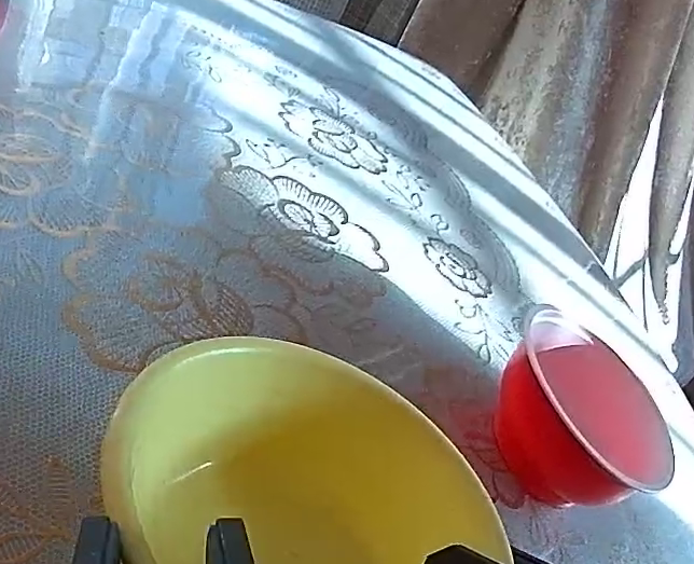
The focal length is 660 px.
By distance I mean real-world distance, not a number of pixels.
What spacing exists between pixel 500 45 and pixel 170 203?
845 millimetres

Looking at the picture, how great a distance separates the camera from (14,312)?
0.734 feet

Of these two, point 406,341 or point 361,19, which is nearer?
point 406,341

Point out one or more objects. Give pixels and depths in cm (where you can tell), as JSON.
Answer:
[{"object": "red plastic bowl", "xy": [585, 429]}, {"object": "yellow bowl", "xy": [305, 472], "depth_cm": 19.3}]

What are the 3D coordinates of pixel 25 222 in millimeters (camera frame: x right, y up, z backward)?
(-137, 28, -261)

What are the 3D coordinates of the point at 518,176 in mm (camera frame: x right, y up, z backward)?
(193, 116, -709)

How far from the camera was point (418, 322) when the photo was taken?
370 millimetres

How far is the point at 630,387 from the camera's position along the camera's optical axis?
0.355m

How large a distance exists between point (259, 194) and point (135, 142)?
7.7cm

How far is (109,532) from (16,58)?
36.1cm

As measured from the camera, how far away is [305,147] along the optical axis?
463 mm

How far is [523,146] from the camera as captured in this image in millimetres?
987

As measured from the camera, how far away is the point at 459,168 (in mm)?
610

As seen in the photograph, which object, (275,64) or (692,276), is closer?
(275,64)

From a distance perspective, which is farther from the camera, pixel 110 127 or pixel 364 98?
pixel 364 98

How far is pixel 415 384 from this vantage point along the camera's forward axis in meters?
0.326

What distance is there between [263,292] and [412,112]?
0.409 metres

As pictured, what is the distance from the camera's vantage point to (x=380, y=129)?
571mm
